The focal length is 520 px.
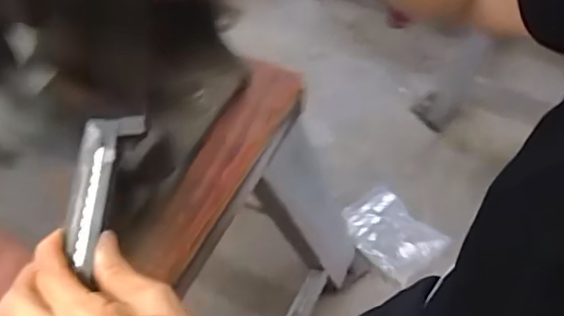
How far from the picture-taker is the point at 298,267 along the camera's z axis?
1.226 m

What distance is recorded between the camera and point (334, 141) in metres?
1.358

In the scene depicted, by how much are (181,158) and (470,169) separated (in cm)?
95.8

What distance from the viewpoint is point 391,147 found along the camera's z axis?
1.354m

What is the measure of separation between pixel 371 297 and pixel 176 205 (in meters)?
0.739

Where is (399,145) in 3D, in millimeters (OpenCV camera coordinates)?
(303, -31, 1351)

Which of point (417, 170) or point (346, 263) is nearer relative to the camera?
point (346, 263)

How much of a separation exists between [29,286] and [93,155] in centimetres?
9.1

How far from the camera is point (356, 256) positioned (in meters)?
1.181

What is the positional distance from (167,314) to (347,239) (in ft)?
3.046

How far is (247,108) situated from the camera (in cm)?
55.4

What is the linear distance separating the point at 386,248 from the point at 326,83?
512 mm

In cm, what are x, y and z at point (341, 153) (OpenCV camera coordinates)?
(15.2, -1.1, 134.6)

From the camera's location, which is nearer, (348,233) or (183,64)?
(183,64)

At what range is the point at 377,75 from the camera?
4.912 ft

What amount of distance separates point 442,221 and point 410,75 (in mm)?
475

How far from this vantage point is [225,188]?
0.521 meters

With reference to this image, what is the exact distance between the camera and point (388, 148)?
1.354 m

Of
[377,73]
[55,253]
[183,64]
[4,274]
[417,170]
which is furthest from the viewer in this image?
[377,73]

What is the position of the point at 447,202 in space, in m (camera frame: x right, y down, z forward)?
(0.389, 0.106, 1.234)

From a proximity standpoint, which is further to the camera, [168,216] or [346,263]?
[346,263]

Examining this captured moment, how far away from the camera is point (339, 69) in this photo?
1.493 meters

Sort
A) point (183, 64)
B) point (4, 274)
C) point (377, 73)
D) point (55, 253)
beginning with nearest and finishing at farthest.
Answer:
point (55, 253), point (4, 274), point (183, 64), point (377, 73)
